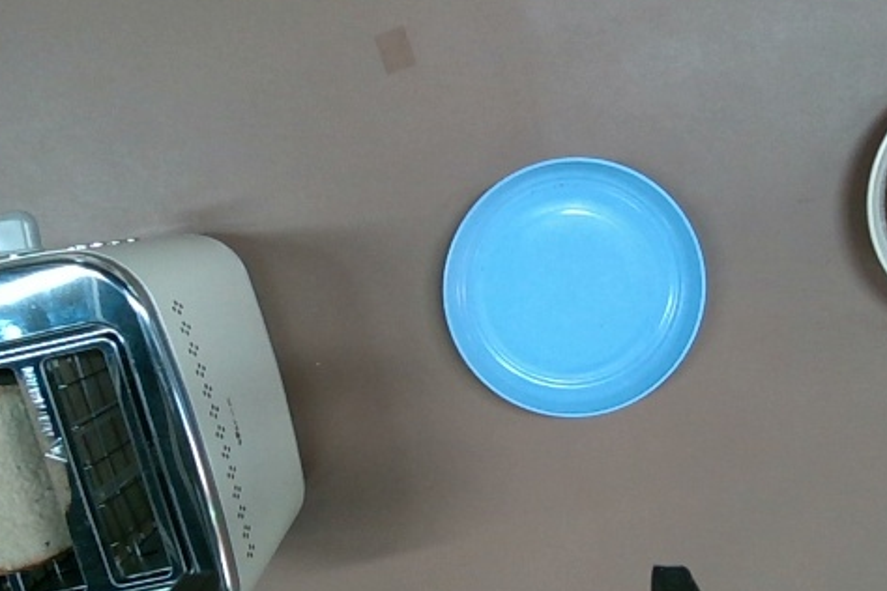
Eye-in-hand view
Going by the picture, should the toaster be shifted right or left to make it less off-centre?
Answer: Right.
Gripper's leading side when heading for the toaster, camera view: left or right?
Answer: Left.
